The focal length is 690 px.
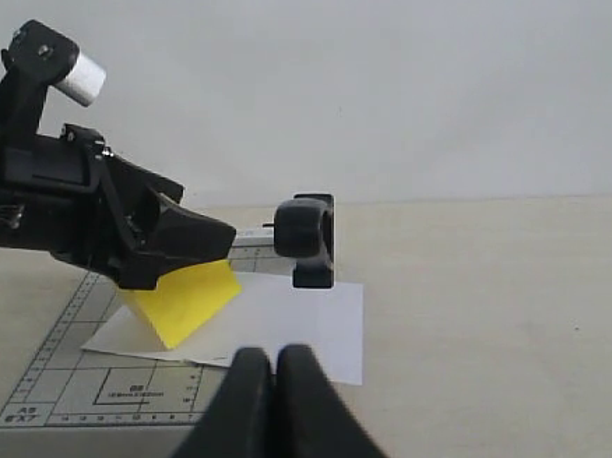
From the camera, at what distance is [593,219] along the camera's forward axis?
2.124 feet

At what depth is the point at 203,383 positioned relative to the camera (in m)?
0.41

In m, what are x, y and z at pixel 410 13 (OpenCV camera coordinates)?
(0.094, -0.195, 0.624)

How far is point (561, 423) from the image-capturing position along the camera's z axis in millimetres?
417

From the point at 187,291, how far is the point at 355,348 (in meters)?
0.12

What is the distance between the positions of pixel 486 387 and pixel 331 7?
0.36 metres

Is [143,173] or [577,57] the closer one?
[143,173]

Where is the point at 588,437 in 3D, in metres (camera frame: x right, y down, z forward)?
(0.161, 0.119, 0.406)

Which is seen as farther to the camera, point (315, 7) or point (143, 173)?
point (315, 7)

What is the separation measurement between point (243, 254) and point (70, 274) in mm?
182

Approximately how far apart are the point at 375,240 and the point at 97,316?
10.57 inches

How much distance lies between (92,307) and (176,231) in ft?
0.48

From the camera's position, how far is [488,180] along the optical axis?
698mm

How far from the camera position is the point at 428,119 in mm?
672

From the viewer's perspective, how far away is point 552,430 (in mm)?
412

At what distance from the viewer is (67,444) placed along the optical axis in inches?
15.19

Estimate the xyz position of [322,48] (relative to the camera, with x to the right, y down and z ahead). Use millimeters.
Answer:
(15, -170, 644)

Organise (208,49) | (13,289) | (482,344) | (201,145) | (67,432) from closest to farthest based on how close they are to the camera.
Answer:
(67,432) < (482,344) < (13,289) < (208,49) < (201,145)

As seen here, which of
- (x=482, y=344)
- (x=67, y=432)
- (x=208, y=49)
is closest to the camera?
(x=67, y=432)

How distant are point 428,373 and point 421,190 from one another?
0.28 metres

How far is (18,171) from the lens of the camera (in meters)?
0.34

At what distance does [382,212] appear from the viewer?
691mm
